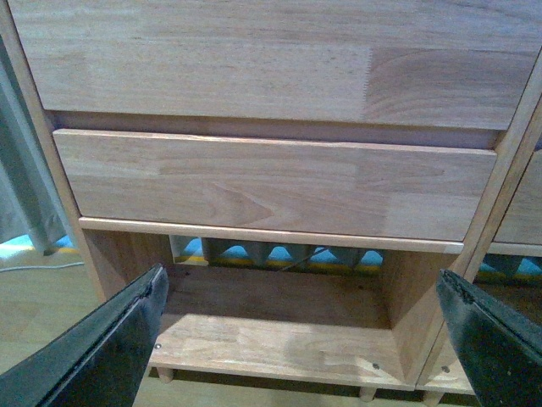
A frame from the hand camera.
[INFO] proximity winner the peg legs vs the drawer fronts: The drawer fronts
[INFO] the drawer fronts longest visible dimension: 21.2 inches
